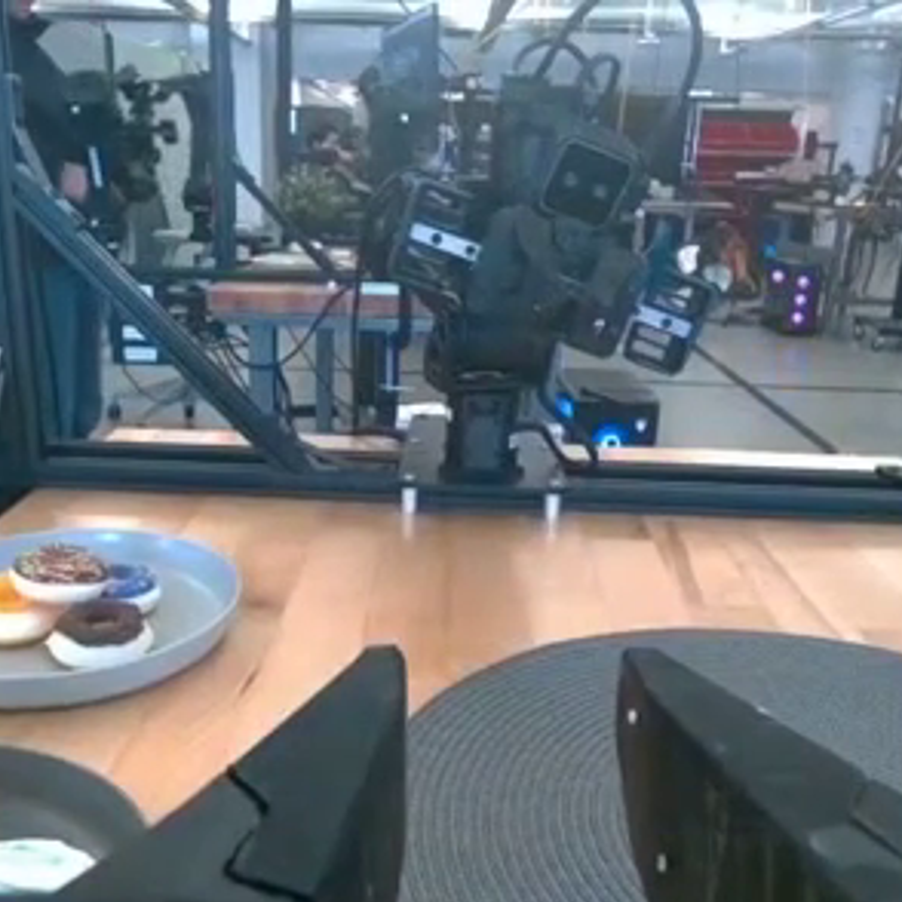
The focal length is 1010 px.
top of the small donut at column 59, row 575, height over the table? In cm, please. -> 4.2 cm
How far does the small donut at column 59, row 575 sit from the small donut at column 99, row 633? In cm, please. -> 4.5 cm
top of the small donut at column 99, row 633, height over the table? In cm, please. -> 2.5 cm
